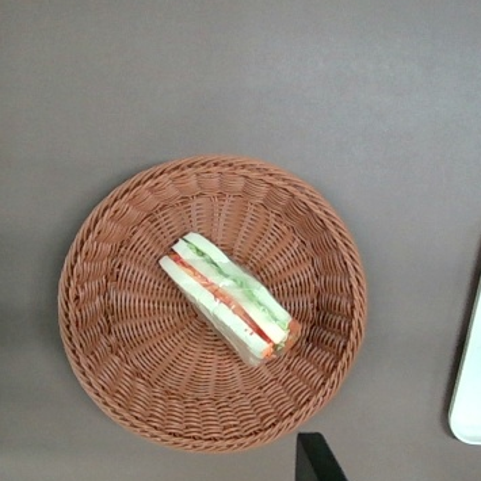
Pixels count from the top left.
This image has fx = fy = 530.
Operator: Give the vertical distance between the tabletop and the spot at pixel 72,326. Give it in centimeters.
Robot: 5
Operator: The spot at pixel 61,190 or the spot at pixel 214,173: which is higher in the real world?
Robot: spot at pixel 214,173
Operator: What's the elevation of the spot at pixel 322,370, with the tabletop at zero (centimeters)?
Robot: 4
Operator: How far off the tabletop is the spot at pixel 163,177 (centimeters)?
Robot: 5
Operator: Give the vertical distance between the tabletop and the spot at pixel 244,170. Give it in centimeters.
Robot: 5
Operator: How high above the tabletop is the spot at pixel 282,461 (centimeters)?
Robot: 0
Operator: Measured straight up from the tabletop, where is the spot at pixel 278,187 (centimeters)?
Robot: 5
